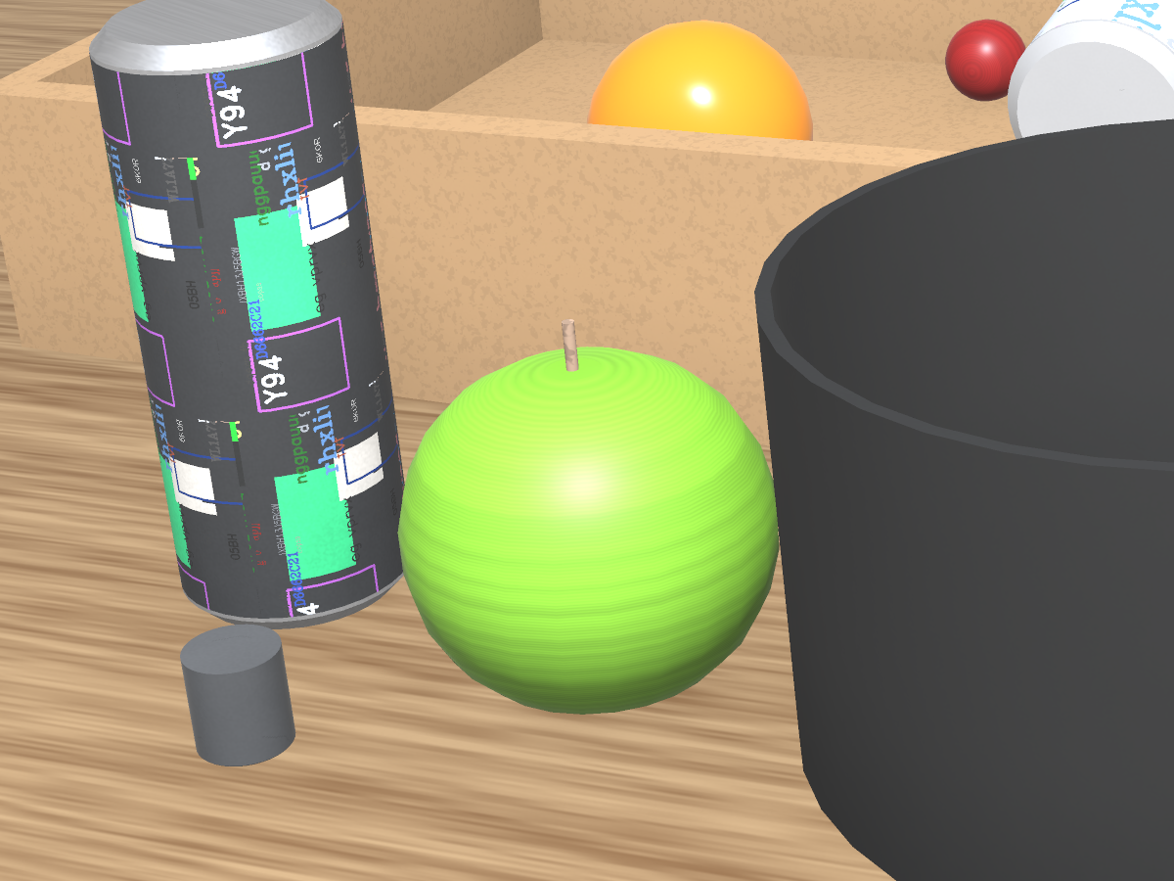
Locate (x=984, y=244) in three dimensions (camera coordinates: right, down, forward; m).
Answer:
(0.083, -0.041, 0.576)

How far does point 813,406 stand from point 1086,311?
13.7 centimetres

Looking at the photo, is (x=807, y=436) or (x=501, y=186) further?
(x=501, y=186)

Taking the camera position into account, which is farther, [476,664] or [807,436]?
[476,664]

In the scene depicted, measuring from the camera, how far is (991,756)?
1.533ft

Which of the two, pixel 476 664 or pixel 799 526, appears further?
pixel 476 664

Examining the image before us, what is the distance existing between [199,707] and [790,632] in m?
0.122

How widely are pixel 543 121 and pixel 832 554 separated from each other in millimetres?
225

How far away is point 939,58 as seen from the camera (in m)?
0.928

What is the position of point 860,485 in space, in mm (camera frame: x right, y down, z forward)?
(46, 8, 466)

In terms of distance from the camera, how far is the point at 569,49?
3.227ft

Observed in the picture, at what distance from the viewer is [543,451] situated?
20.76 inches

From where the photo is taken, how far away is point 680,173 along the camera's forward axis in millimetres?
653

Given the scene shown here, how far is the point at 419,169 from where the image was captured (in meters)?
0.688

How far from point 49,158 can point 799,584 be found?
32.1 centimetres

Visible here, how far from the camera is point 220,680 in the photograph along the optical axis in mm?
549

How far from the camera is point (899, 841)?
494 mm
